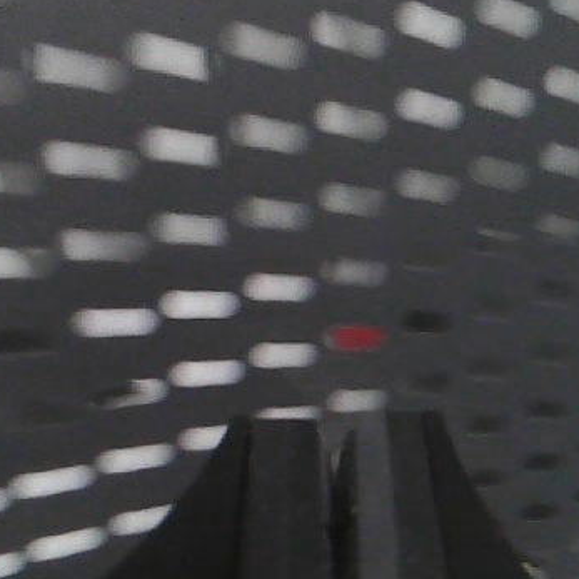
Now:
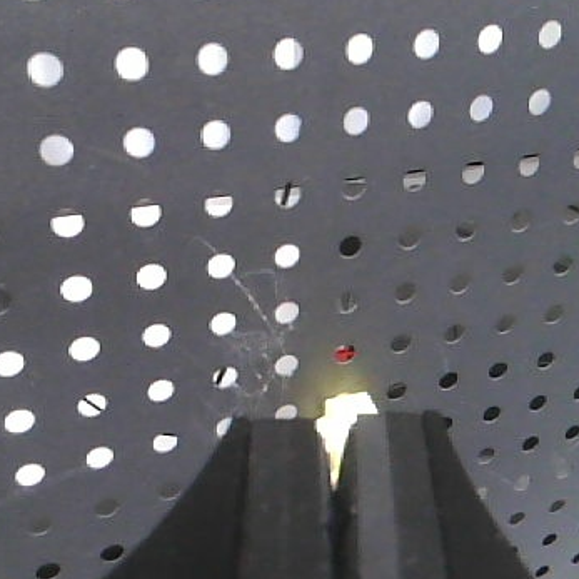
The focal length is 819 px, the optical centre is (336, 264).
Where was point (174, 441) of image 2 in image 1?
hidden
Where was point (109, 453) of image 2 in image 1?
hidden
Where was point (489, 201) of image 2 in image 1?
[569, 249]
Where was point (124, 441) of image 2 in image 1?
hidden
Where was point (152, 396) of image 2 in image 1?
hidden
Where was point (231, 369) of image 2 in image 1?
hidden
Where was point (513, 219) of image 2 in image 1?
out of view
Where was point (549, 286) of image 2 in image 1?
out of view
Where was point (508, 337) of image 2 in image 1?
out of view
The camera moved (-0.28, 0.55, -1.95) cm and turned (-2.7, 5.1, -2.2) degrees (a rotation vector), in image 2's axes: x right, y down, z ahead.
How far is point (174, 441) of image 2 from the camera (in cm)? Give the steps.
In image 1: hidden, so can't triangulate
Estimated depth: about 20.2 cm
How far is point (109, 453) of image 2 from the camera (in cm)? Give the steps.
In image 1: hidden, so can't triangulate
Estimated depth: about 19.7 cm
